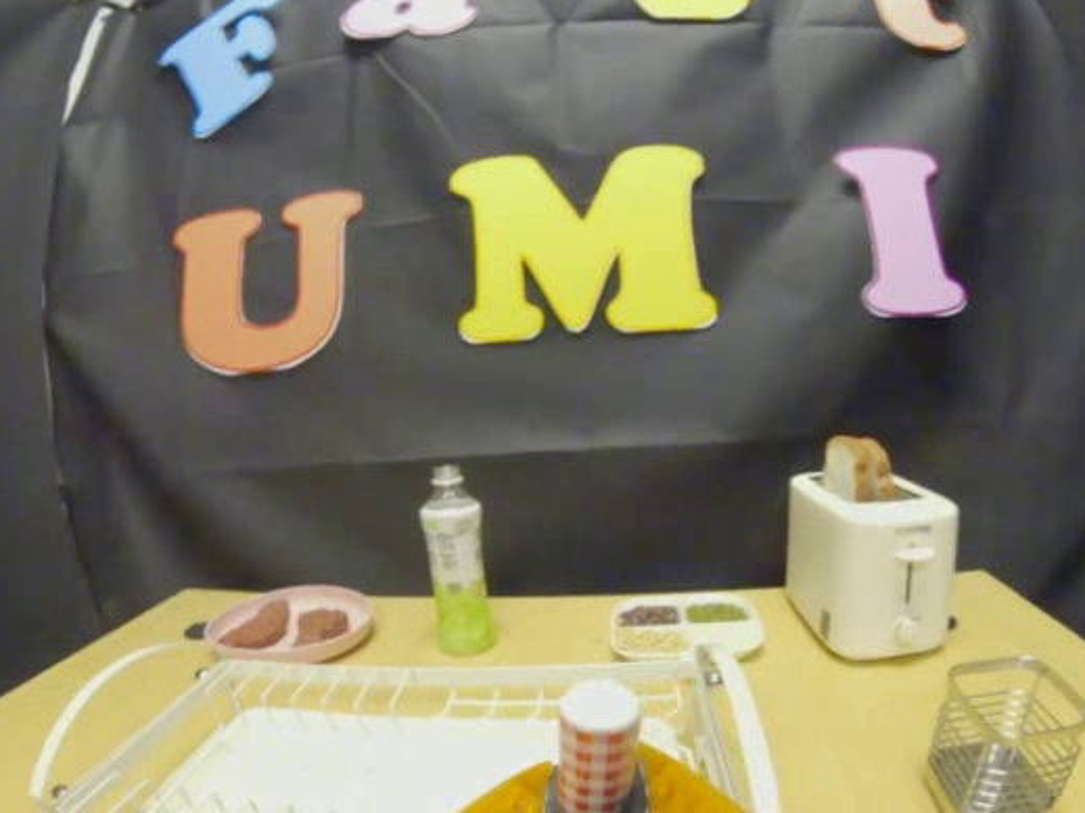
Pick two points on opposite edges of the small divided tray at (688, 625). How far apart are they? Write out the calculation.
Physical span ~ 16.4 cm
Edge pixels: (609, 628), (764, 628)
Span in pixels = 764 - 609 = 155 px
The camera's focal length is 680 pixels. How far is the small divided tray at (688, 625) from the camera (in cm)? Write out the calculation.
Depth = focal length * physical span / span in pixels = 680 * 16.4 / 155 = 71.9 cm
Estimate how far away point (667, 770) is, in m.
0.123
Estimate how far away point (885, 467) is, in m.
0.626
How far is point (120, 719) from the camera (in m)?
0.471
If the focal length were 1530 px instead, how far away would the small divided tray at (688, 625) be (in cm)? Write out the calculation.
Depth = focal length * physical span / span in pixels = 1530 * 16.4 / 155 = 161.9 cm
